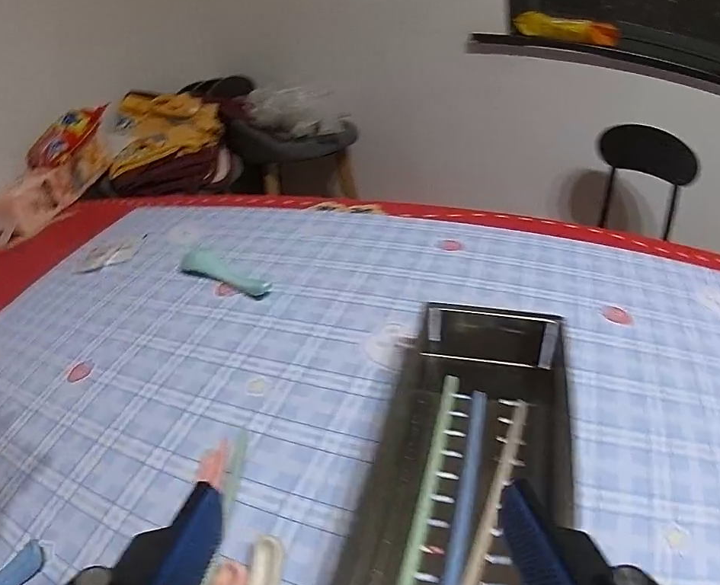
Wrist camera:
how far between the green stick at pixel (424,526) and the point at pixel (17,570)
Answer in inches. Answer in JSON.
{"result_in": 9.9}

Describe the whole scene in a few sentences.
A table covered with a light blue plaid cloth with a red border holds a long dark tray with green, blue and beige stick-like items in it, and a few more pastel items lie around it. Behind the table, chairs stand near a pale wall, and the one toward the left is piled with bags and fabric. Two dark gripper fingers reach in from the bottom edge.

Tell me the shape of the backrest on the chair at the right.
It is a wide oval.

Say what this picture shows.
It shows a robot gripper over a cloth-covered table with a dark tray of pastel-colored, stick-like items, in a room with chairs along the wall.

